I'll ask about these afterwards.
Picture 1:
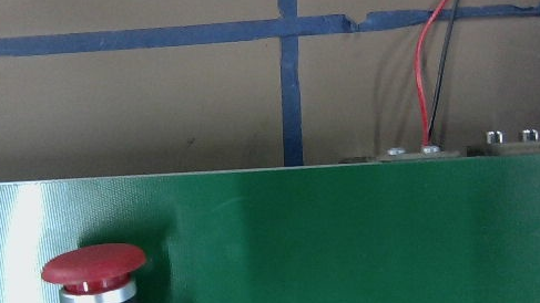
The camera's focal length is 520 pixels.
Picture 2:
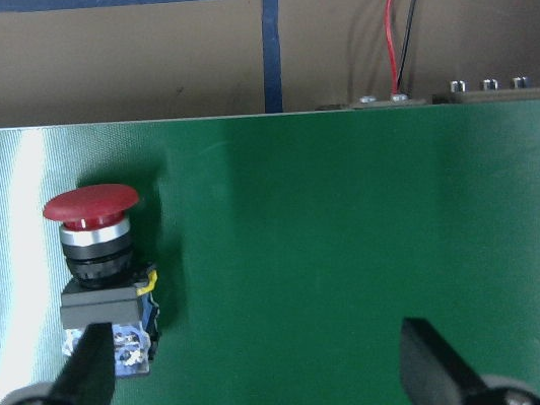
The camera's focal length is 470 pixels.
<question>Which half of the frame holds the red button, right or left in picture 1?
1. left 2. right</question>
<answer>1. left</answer>
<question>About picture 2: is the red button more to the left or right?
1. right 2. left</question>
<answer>2. left</answer>
